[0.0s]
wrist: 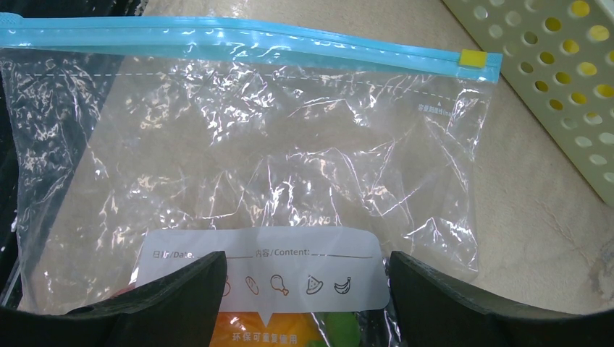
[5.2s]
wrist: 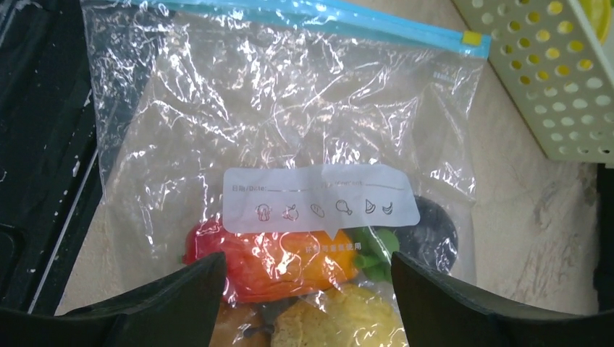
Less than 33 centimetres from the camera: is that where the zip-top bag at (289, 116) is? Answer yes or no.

Yes.

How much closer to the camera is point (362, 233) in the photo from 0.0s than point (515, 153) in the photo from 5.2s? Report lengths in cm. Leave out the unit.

12.8

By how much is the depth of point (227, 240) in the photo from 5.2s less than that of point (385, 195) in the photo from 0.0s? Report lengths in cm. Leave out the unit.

3.6

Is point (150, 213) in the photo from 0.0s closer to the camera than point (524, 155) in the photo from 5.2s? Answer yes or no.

Yes.

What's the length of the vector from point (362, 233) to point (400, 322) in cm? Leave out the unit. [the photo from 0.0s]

4.6

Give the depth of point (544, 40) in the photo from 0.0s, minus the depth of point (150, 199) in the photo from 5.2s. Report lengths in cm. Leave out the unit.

-3.8

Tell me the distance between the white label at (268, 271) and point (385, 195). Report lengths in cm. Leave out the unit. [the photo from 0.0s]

9.8

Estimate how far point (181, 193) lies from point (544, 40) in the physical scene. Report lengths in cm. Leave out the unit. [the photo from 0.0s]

22.7

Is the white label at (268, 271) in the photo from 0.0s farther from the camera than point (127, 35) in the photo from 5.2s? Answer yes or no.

No.

